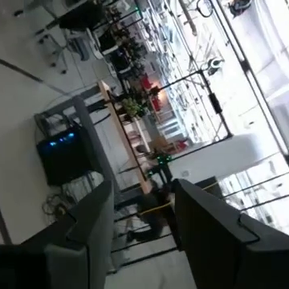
Let me know how far beyond the point at <269, 154> the point at <83, 69> sits along the viewing direction.
A: 1.58 meters
B: 0.79 meters
A

Let me know how far beyond the point at <19, 197> the point at <129, 226> sits along the viewing direction.
A: 1.19 meters
B: 0.75 meters
C: 1.89 meters
D: 0.47 meters
A

Let me know how far beyond the point at <11, 234> the point at <38, 208> sits along the viewing direction.
A: 0.30 meters
B: 0.42 meters
B

Judging from the image, how far is the point at <209, 153> from the point at <129, 226>?
A: 1.43 meters
B: 2.67 meters
A

How far into the scene is the point at <209, 153>, counting from the camera?
A: 1.83 meters
B: 0.48 meters
C: 0.94 meters
D: 3.58 meters
D

